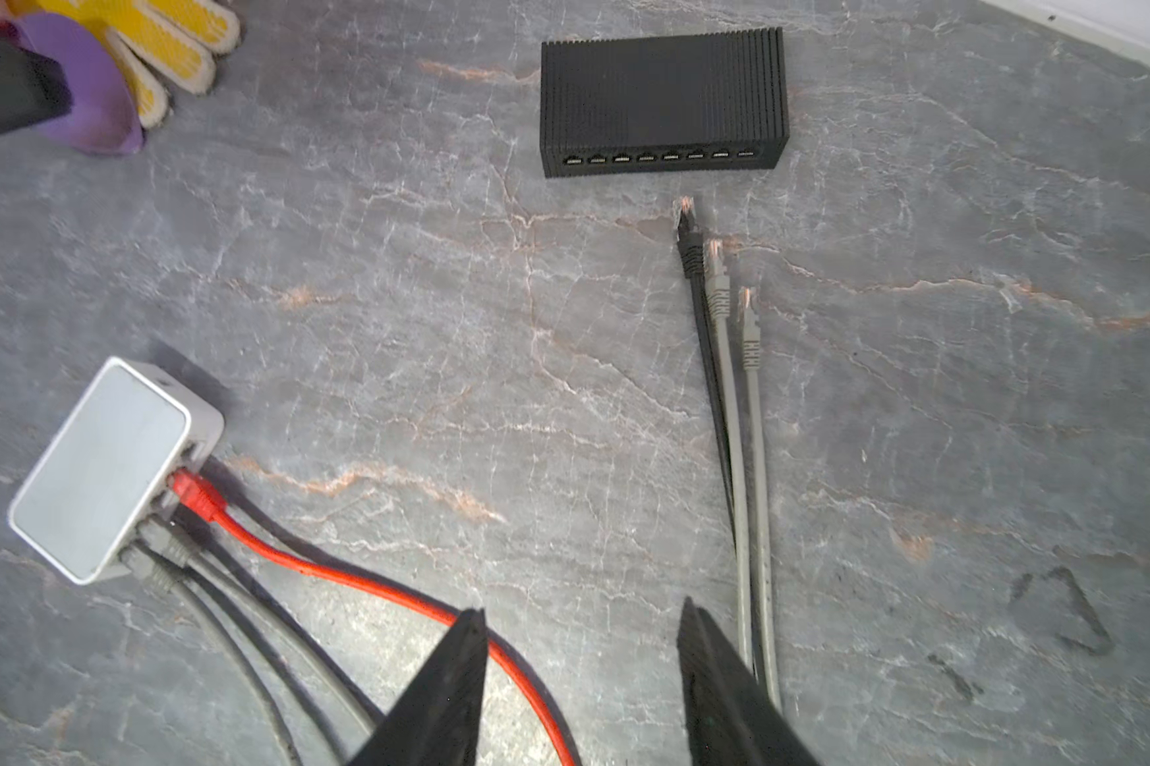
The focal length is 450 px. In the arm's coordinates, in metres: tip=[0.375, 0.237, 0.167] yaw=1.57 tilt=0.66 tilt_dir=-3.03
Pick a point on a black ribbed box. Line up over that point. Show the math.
Black ribbed box: at (674, 103)
Going straight down, the gripper lands at: (601, 532)
Gap right in the picture ≈ 0.046 m
Gap up in the picture ≈ 0.226 m
Picture right, in the arm's axes = (cos(yaw), sin(yaw)) = (cos(1.57), sin(1.57)) = (0.001, 1.000)
Picture up, in the arm's axes = (-sin(yaw), cos(yaw)) = (-1.000, 0.001)
Move = gap right × picture right + gap up × picture up = 0.046 × (0.001, 1.000) + 0.226 × (-1.000, 0.001) = (-0.226, 0.046) m
Goal = tip + move = (0.375, 0.237) + (-0.226, 0.046) = (0.149, 0.283) m
Length of the move = √((-0.226)² + 0.046²) = 0.231 m
Already lined up (within 0.02 m)? 0.231 ≥ 0.02, so no
